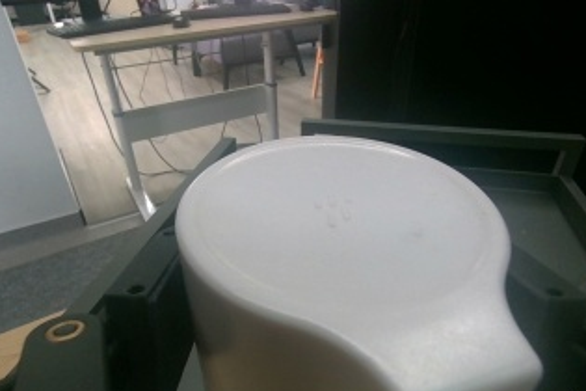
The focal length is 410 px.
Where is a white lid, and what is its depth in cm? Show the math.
Pixel: (343, 242)
Opposite edges: (188, 291), (505, 291)
Apparent span = 505 - 188 = 317 px
Real span ≈ 5.2 cm
Distance from the camera = focal length × real span / apparent span = 410 × 5.2 / 317 = 6.7 cm
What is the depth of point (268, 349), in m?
0.062
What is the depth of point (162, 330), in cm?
7.4
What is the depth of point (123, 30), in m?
1.547
